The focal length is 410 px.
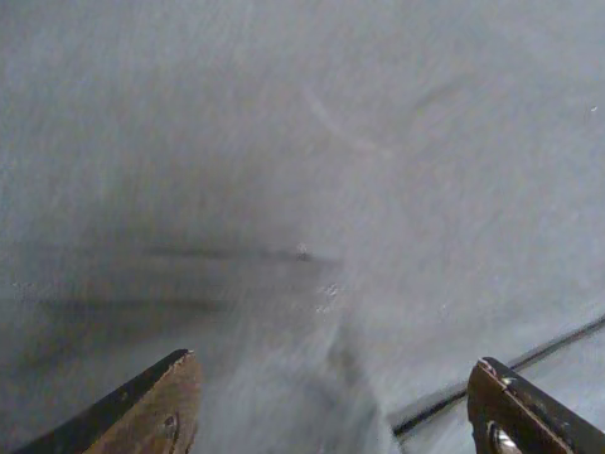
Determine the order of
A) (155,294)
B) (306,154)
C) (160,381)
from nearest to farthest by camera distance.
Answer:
(160,381) < (155,294) < (306,154)

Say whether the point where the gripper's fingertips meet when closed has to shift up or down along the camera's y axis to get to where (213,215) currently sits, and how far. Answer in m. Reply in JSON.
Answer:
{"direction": "up", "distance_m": 0.038}

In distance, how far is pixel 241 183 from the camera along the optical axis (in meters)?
0.161

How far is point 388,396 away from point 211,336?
0.077 meters

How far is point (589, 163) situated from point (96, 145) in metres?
0.241

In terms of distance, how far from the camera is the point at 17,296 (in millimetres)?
137

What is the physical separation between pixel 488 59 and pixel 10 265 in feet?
0.729

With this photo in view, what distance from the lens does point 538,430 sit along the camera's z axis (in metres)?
0.062

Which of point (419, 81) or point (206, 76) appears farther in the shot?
point (419, 81)

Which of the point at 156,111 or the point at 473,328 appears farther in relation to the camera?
the point at 473,328

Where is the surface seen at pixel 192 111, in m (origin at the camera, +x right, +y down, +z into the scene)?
(-0.041, -0.044, 0.159)

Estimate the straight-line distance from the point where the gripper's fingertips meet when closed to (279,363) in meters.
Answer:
0.066

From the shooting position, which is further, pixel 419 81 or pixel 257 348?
pixel 419 81

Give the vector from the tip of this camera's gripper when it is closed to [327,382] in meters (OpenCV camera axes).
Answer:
(0.003, 0.027, 0.065)

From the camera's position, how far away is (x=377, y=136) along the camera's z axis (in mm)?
180

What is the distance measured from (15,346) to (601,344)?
0.258 m

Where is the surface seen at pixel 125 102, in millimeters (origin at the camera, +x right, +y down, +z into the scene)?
(-63, -45, 153)

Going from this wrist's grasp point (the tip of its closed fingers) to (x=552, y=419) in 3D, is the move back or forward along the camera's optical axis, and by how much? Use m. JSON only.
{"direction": "back", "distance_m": 0.034}

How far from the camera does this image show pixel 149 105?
155 millimetres

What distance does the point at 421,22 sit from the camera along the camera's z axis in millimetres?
194

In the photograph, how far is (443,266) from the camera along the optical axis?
0.594ft

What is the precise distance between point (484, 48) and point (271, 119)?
122 mm

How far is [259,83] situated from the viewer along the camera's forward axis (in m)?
0.167

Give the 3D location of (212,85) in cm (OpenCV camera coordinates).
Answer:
(-3.5, -5.5, 16.2)

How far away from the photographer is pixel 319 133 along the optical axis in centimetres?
17.2

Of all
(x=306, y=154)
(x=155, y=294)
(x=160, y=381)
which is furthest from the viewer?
(x=306, y=154)

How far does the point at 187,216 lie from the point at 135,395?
8.9cm
